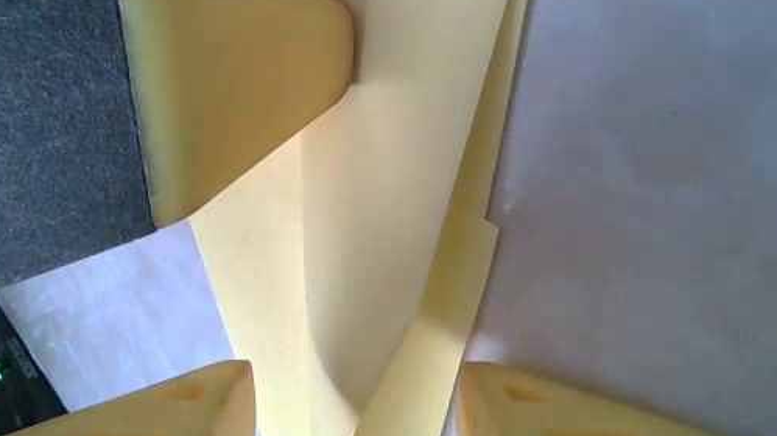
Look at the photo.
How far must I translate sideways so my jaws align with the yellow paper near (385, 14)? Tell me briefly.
Probably 0.4cm right.

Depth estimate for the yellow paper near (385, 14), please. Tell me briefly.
9.4cm, roughly.

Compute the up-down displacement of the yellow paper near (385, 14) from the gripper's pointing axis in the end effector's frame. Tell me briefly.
Looks like 5.2cm up.

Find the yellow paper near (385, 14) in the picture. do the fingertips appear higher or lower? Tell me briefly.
The fingertips are lower in the picture.

